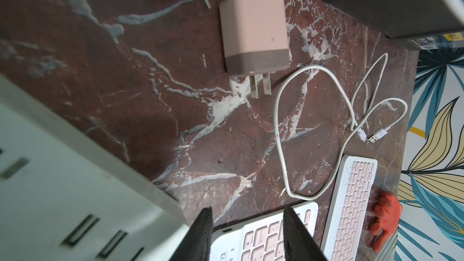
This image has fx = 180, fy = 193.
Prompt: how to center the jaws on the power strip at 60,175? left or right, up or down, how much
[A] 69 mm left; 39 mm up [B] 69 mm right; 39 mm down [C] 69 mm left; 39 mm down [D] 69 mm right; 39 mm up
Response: A

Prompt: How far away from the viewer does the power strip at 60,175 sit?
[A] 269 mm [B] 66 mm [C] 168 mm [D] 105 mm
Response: B

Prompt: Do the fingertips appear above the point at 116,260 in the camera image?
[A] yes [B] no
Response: A

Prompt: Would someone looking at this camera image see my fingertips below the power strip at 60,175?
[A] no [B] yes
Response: B

